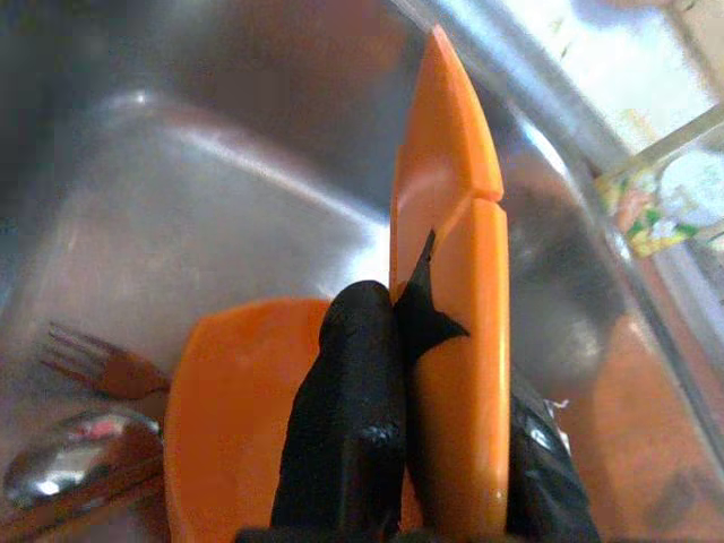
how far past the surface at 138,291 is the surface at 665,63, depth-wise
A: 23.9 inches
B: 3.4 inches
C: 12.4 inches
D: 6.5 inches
D
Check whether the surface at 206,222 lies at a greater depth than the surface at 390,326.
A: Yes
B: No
A
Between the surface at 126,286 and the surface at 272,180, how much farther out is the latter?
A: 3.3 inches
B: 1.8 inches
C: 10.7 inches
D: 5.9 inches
A
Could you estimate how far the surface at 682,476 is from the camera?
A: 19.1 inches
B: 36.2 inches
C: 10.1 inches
C
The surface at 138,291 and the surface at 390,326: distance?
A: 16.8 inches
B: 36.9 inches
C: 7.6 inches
C
